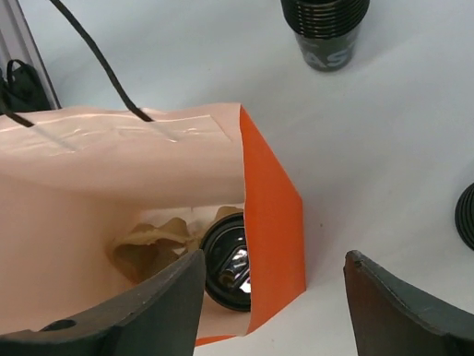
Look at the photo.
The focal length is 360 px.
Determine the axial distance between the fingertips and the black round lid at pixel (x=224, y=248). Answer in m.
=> approximately 0.101 metres
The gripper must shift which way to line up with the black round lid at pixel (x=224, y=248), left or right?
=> left
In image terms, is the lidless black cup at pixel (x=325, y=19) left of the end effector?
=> no
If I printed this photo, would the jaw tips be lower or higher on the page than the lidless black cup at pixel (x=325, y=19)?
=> lower
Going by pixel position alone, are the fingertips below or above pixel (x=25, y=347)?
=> above
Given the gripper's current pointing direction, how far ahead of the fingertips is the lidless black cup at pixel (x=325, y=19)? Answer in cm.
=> approximately 26.9 centimetres
